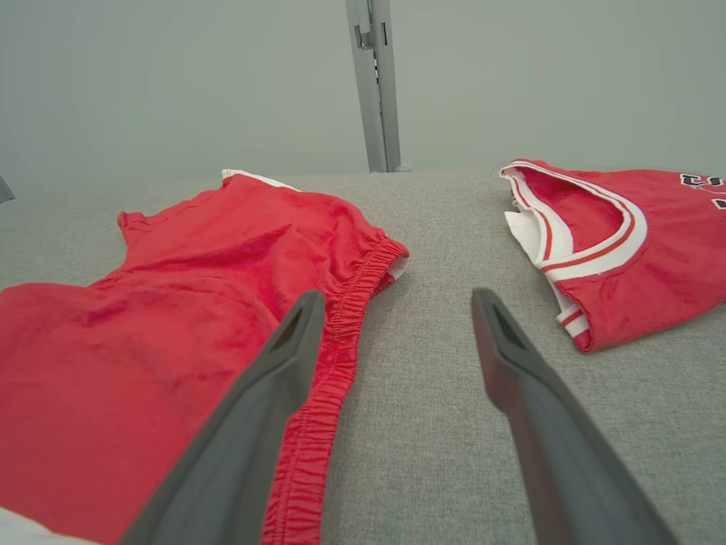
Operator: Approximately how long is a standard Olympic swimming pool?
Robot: A standard Olympic swimming pool is 50 metres long.
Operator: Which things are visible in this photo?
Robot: Two red garments with white parts, a grey textured surface, a pale wall, a metallic upright post and two grey gripper fingers are visible.
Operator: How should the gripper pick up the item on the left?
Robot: Pinch a fold of the fabric gently
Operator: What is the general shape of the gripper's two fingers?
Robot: Long and tapering
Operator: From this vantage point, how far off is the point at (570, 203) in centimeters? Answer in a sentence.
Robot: From the lens, the point at (570, 203) is about 28.2 centimeters away.
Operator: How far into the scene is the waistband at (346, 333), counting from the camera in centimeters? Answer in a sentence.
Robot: The distance from the camera to the waistband at (346, 333) is 20.6 centimeters.
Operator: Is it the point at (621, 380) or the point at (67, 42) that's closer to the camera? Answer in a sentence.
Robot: Looking at the point at (621, 380) and the point at (67, 42), what sits nearer the lens is the point at (621, 380).
